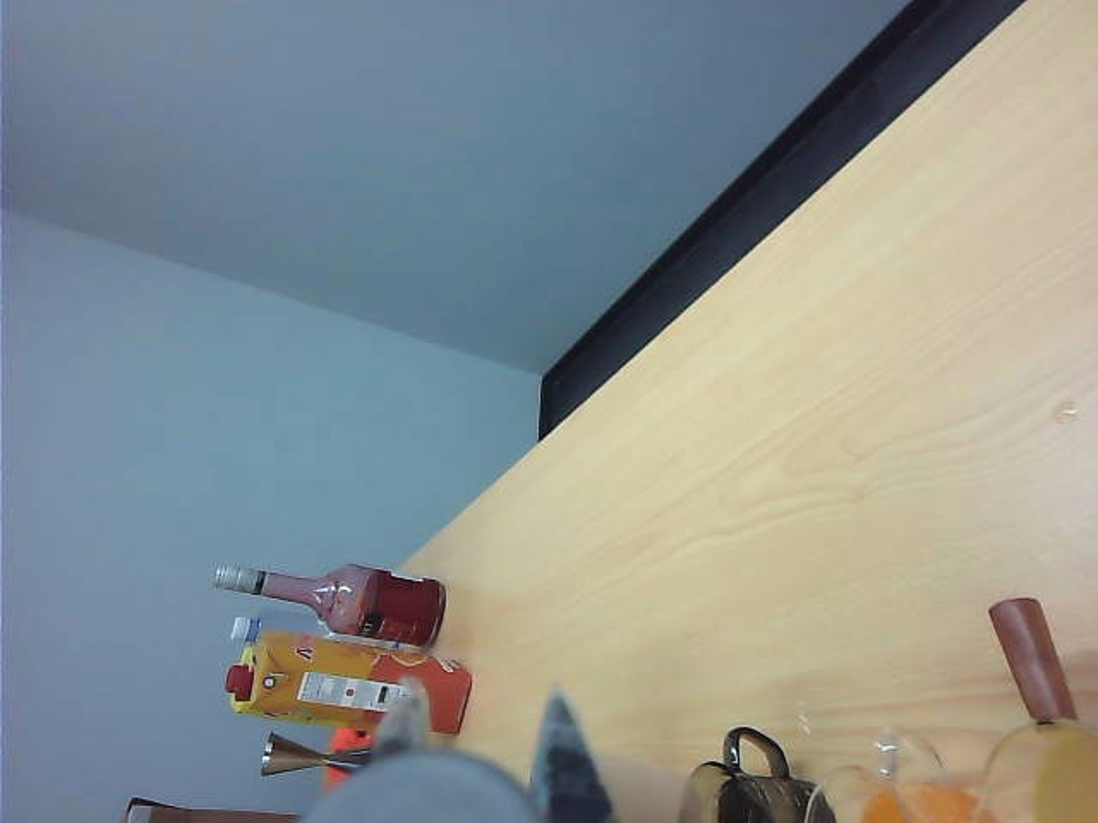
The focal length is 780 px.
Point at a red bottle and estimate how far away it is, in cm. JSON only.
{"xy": [364, 600], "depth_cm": 99.7}
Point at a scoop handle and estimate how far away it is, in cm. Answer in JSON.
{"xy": [1019, 621], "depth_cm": 29.7}
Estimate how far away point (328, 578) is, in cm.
101.1
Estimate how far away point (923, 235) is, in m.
0.45
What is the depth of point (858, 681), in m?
0.41
